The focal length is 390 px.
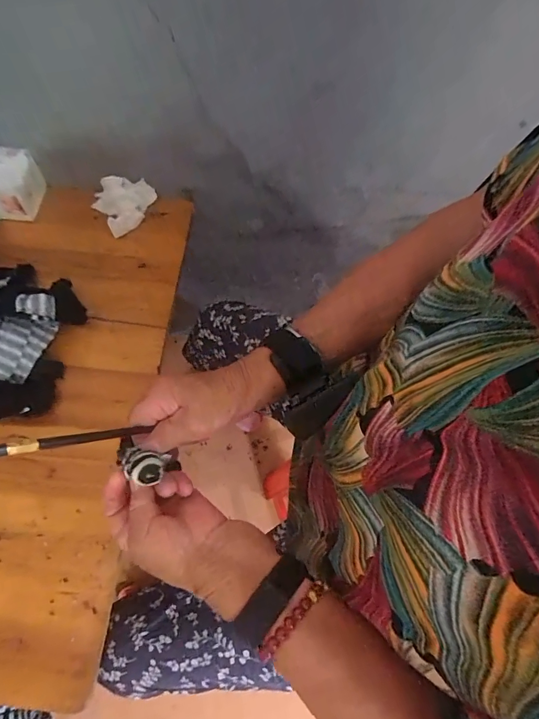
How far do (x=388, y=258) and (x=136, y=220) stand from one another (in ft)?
1.58

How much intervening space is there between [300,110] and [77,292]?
16.27 inches

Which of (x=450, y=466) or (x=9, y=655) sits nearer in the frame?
(x=450, y=466)

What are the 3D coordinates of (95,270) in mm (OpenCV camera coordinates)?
(-281, -137, 637)

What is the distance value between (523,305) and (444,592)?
14.1 centimetres

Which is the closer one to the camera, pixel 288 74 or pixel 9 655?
pixel 9 655

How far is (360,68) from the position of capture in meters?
0.52

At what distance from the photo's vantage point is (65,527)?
45.1 cm

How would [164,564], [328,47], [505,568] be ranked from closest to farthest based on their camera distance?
[505,568] → [164,564] → [328,47]

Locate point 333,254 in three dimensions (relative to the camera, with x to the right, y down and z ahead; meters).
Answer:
(0.124, -0.201, 0.829)

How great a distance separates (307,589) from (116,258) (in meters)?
0.57

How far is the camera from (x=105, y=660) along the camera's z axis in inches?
15.52

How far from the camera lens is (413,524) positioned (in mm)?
204

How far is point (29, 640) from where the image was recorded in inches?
15.25

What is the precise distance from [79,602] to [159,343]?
1.150ft

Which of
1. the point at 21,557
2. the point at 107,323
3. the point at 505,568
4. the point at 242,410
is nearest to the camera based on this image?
the point at 505,568

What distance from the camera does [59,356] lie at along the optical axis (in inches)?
21.83

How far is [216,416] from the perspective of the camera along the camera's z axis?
1.049 ft

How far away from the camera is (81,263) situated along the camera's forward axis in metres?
0.64

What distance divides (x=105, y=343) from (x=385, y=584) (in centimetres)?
50.5

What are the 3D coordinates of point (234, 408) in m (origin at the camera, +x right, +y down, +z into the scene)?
(-0.030, 0.043, 0.324)

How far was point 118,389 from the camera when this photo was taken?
548mm

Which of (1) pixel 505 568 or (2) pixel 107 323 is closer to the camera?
(1) pixel 505 568
